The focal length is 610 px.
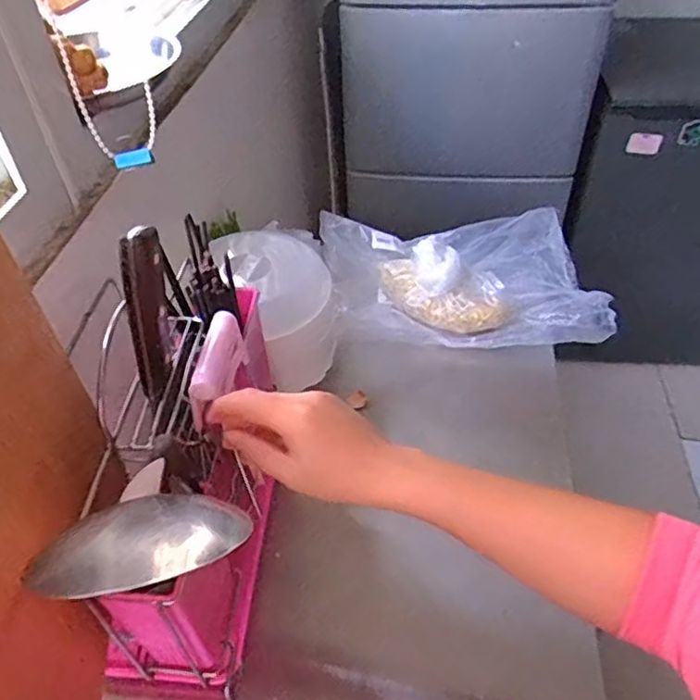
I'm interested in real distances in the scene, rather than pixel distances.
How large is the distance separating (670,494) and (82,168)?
1.706 m

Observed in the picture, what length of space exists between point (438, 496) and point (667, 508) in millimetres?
1594

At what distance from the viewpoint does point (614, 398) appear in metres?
1.731

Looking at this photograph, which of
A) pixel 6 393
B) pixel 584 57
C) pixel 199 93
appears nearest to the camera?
pixel 6 393

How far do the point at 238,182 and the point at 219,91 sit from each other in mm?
202

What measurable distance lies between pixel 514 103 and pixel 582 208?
1.895 feet

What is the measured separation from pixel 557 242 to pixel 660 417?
101.4 centimetres

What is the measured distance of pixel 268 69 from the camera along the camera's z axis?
131.2cm

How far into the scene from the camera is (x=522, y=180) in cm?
156.3

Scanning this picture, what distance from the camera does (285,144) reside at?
1.397 metres

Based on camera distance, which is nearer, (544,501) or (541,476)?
(544,501)

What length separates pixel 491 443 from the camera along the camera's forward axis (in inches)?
29.96

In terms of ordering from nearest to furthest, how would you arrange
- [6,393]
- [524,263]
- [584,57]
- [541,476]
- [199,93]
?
[6,393]
[541,476]
[524,263]
[584,57]
[199,93]

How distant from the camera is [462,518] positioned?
15.36 inches

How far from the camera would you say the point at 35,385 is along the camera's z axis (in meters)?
0.401

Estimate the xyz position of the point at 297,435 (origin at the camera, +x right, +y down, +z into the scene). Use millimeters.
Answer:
(-34, 55, 395)

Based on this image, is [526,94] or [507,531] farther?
[526,94]

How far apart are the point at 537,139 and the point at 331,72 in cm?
52.1

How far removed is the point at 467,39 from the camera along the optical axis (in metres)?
1.373

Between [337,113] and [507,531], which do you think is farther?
[337,113]

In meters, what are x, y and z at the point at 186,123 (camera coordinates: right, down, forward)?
(-0.370, -0.513, 1.380)

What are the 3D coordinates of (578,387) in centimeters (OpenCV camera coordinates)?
(65.1, 10.7, 173.8)

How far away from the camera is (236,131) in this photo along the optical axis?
1390 mm
